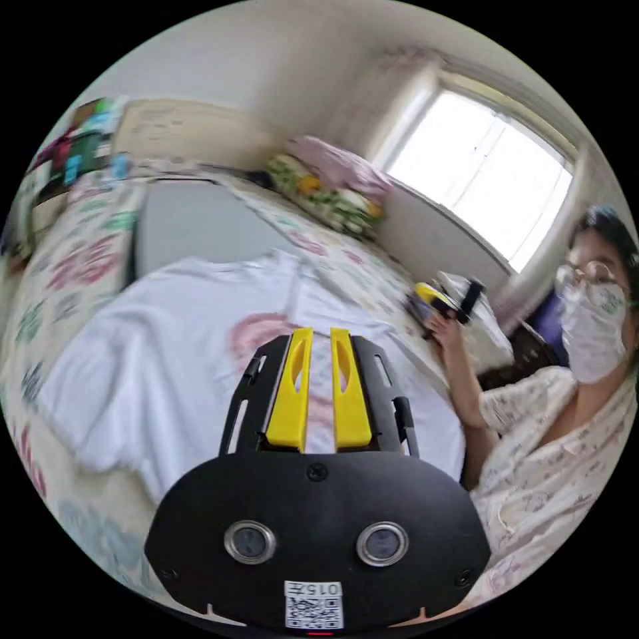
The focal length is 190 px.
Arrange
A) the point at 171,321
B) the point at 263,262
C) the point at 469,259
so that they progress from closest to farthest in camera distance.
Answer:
the point at 171,321, the point at 263,262, the point at 469,259

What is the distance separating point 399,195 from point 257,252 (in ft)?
6.337

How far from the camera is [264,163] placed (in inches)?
72.17

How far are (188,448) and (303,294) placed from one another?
0.480 m

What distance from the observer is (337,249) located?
1148 mm

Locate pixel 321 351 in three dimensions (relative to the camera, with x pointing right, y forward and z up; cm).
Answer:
(-0.1, 44.0, -5.8)

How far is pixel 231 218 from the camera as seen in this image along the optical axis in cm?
73.0

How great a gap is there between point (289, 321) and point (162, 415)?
0.337m

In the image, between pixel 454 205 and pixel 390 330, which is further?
pixel 454 205

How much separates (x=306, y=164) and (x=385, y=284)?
5.263 feet

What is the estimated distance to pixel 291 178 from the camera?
1.558 m

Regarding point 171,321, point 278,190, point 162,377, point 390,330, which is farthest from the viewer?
point 278,190

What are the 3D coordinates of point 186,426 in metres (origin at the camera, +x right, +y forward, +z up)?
(-0.202, 0.214, -0.150)

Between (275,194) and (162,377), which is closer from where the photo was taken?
(162,377)

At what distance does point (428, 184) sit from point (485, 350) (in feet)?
7.243

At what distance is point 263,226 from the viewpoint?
2.679 feet

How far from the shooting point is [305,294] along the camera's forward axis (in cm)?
57.1

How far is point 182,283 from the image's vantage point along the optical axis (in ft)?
1.236

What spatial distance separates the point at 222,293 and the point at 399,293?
41.45 inches

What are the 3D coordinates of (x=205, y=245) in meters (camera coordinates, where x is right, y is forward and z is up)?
(-0.380, 0.511, 0.265)

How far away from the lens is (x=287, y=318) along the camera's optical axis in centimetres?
46.5

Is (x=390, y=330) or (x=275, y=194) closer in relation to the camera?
(x=390, y=330)

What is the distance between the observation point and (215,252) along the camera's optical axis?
0.512 metres
